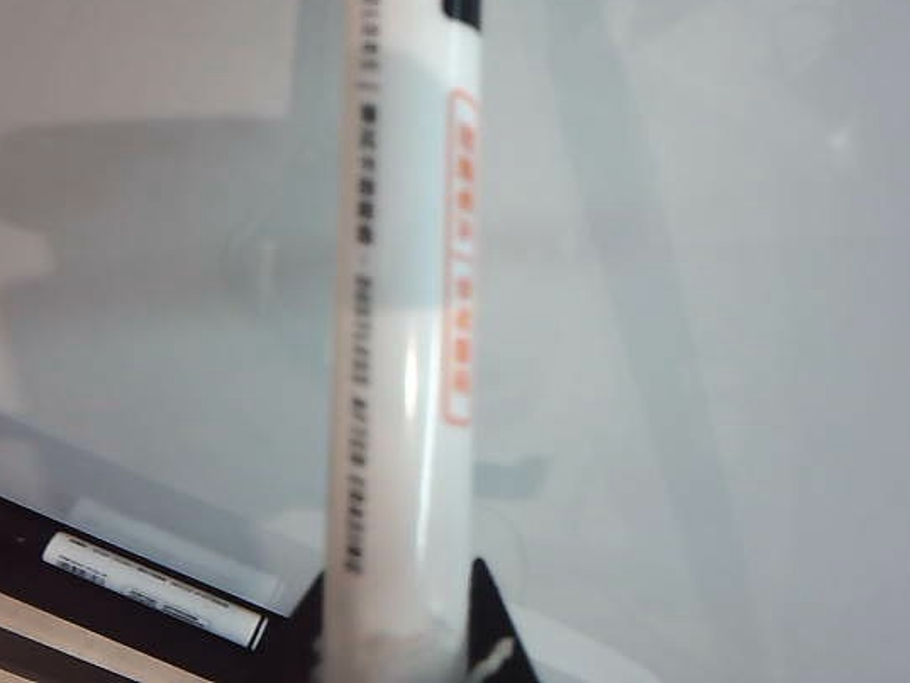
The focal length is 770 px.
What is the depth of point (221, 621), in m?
0.364
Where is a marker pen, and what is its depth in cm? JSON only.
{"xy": [397, 294], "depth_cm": 7.8}
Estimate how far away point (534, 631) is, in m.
0.320
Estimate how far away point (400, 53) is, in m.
0.078
